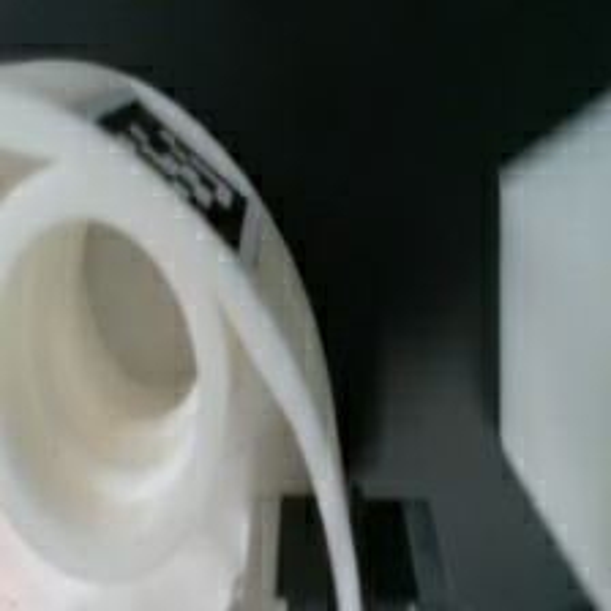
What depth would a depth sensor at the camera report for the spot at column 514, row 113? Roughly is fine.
8 cm
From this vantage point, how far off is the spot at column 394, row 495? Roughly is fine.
10 cm
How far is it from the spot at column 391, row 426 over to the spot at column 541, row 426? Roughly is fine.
3 cm
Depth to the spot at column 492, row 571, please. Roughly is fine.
10 cm
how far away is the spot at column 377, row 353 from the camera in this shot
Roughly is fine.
9 cm
